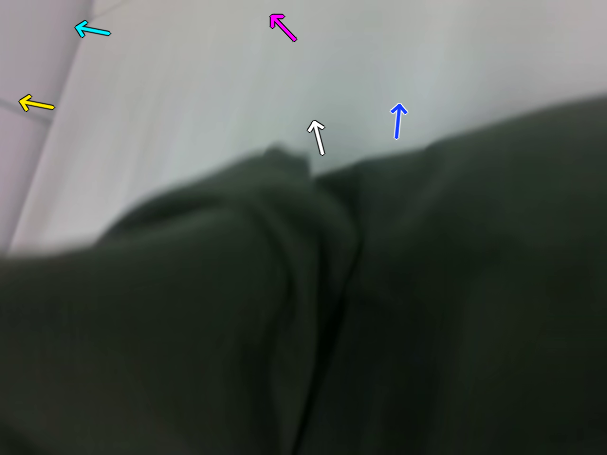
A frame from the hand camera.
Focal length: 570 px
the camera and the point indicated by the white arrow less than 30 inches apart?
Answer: Yes.
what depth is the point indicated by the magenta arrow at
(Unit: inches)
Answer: 18.0 inches.
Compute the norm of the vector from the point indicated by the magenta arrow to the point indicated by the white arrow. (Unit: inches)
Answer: 5.1 inches.
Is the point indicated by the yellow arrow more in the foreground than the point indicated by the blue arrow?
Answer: No.
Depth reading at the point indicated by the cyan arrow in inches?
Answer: 34.5 inches.
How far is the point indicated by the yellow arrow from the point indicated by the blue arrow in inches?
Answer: 27.7 inches.
